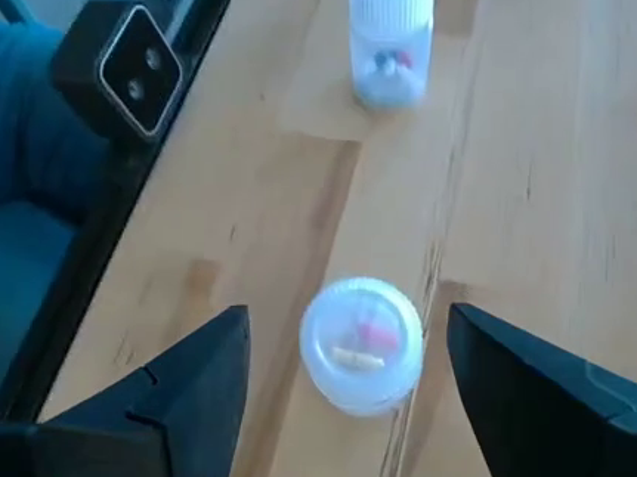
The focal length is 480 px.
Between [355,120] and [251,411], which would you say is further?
[355,120]

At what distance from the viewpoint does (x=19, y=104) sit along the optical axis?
0.44 meters

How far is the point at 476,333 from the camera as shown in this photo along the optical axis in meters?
0.09

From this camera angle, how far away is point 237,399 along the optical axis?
3.60 inches

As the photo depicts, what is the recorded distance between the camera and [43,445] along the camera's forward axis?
0.114ft

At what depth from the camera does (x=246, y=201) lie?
21.2 cm

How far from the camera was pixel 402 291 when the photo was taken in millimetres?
186

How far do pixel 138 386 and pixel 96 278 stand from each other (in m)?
0.15

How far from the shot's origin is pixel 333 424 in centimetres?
17.0

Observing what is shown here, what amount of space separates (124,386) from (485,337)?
0.203ft

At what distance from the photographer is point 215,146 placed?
22.7cm

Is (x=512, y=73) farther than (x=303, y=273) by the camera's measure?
Yes

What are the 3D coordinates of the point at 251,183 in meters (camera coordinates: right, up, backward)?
(-0.030, 0.025, -0.215)

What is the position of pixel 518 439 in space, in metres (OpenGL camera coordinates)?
(0.033, -0.033, -0.079)

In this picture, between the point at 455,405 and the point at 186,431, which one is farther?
the point at 455,405

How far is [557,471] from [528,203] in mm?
144

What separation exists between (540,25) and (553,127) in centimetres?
6.1
